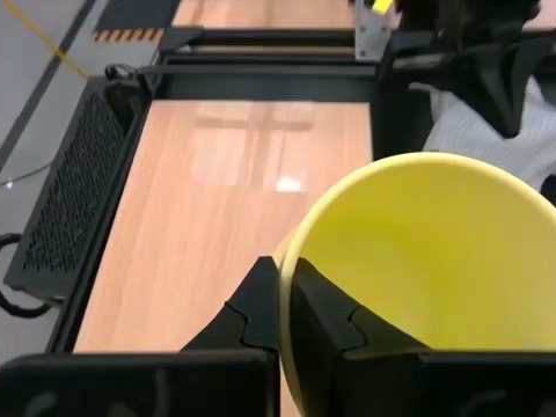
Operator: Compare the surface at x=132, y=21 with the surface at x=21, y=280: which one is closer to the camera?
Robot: The surface at x=21, y=280
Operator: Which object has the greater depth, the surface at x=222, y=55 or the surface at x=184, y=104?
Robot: The surface at x=222, y=55
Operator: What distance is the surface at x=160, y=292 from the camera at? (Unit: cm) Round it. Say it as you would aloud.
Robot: Twenty-six centimetres
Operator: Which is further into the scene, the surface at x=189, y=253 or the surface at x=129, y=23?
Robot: The surface at x=129, y=23
